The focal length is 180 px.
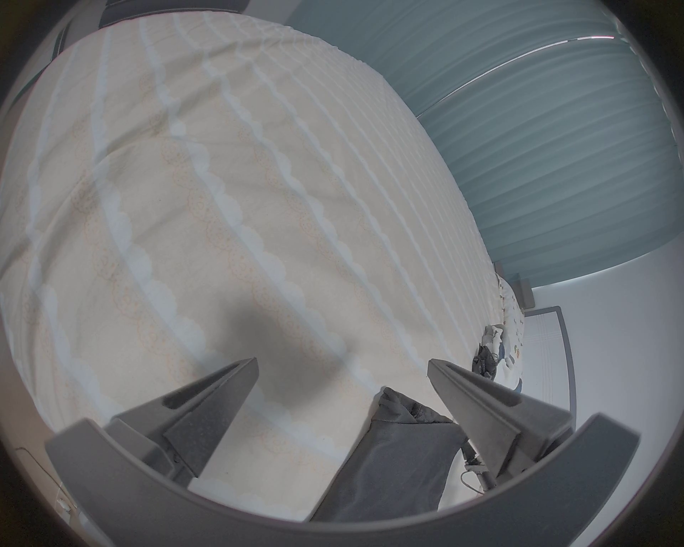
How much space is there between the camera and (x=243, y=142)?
14.5 centimetres

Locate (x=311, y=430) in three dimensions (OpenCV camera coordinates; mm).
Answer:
(-25, 133, 126)

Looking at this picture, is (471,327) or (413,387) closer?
(413,387)

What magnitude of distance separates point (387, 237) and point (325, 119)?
0.699 feet

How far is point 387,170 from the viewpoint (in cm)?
32.1

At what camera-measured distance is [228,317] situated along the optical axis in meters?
0.114

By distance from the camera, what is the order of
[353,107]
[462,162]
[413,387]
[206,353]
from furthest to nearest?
[462,162], [353,107], [413,387], [206,353]

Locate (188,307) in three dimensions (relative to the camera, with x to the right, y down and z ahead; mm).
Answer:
(-99, 22, 98)

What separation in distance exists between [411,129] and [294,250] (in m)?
0.783

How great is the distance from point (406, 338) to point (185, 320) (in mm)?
238

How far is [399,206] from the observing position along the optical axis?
30.9cm

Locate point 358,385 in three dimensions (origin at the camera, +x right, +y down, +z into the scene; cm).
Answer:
(1.8, 11.2, 16.8)

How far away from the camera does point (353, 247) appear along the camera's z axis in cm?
20.7

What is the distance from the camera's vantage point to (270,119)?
17.2 cm

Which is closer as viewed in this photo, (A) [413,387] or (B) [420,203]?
(A) [413,387]

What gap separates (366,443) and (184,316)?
0.192 meters

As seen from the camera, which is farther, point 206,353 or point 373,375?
point 373,375

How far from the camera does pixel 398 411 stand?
15.4 centimetres

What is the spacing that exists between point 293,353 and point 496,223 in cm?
166.9

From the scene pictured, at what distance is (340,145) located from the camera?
9.60 inches

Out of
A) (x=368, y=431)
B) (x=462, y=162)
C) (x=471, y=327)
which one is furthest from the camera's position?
(x=462, y=162)

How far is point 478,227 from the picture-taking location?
1253mm

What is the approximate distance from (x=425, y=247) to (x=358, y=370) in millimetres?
265
